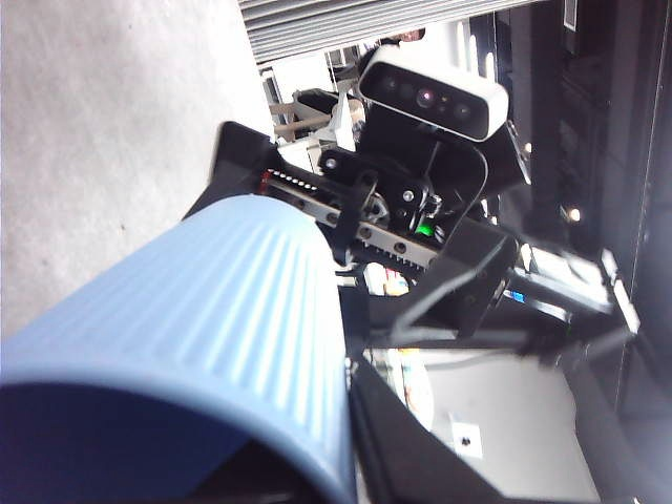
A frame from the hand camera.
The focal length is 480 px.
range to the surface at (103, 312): 8.3 centimeters
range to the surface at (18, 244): 26.7 centimeters
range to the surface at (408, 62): 22.4 centimeters
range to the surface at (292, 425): 7.5 centimeters
